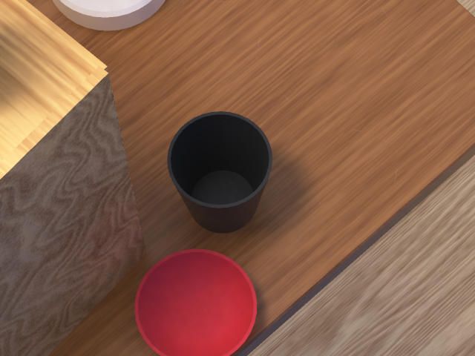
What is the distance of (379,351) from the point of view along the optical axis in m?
2.413

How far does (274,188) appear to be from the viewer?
4.903 ft

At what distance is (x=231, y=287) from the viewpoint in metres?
1.447

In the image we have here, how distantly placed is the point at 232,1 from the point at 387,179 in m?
0.237

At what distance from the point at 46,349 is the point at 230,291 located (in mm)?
171

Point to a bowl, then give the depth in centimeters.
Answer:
(195, 305), 144.8 centimeters

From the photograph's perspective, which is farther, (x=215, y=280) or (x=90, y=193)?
(x=215, y=280)

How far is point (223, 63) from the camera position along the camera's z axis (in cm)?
154.5

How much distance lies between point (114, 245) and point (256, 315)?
15.2cm

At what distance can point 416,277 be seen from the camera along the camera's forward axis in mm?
2457

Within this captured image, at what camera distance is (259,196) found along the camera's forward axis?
1.414 m

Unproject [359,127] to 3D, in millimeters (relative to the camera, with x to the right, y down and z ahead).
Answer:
(114, -48, 1517)

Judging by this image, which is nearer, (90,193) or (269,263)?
(90,193)

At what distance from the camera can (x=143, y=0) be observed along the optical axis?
60.38 inches

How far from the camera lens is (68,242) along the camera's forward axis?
50.77 inches

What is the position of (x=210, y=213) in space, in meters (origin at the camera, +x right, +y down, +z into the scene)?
(-0.024, 0.031, 1.408)

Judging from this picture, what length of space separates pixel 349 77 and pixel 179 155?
0.204m

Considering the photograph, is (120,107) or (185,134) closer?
(185,134)
